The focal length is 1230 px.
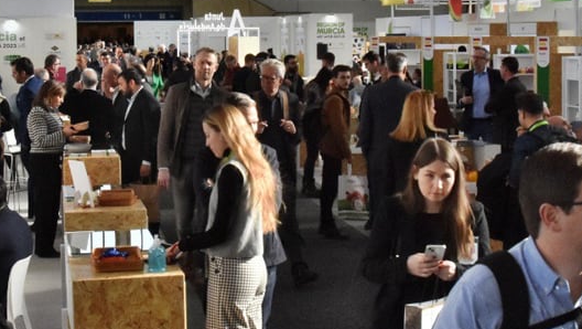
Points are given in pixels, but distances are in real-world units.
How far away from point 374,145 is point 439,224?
451 cm

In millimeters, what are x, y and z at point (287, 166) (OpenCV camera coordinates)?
(-32, 13, 10298)

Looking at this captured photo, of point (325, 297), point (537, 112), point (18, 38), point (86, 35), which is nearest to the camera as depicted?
point (537, 112)

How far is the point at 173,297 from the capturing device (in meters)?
4.93

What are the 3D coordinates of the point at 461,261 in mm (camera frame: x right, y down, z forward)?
(579, 328, 4195)

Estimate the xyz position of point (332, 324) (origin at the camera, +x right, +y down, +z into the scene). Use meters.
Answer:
(0.26, 1.00, 7.73)

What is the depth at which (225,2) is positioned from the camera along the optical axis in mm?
36622

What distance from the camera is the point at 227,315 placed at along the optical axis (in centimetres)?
512

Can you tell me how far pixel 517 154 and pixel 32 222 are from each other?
20.4ft

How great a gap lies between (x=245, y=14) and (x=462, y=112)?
22.8 metres

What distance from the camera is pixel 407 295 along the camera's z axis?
13.7ft

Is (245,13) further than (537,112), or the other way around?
(245,13)

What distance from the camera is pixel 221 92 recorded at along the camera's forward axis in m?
7.22

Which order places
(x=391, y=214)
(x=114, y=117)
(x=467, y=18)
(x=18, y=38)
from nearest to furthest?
(x=391, y=214) → (x=114, y=117) → (x=18, y=38) → (x=467, y=18)

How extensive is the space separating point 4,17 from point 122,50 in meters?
6.08

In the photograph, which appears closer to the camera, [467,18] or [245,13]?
[467,18]

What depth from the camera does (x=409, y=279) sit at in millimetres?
4162

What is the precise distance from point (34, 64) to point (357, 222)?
9359 millimetres

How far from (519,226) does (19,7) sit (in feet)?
46.2

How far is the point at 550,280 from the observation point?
2.27 meters

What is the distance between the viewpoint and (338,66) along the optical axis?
12.8 metres

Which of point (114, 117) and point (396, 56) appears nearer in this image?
point (396, 56)

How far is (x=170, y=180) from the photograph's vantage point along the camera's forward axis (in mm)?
8296
